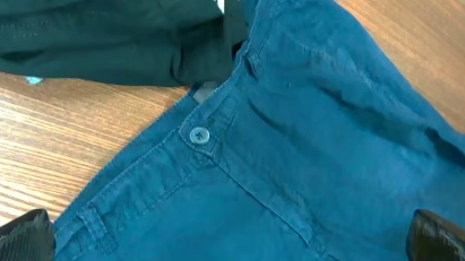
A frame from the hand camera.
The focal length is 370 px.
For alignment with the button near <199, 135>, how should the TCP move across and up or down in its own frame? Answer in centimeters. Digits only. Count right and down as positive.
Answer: (-3.1, 10.7)
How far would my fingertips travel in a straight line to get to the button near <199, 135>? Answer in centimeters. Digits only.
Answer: 24.4
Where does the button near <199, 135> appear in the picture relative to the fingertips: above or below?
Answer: above
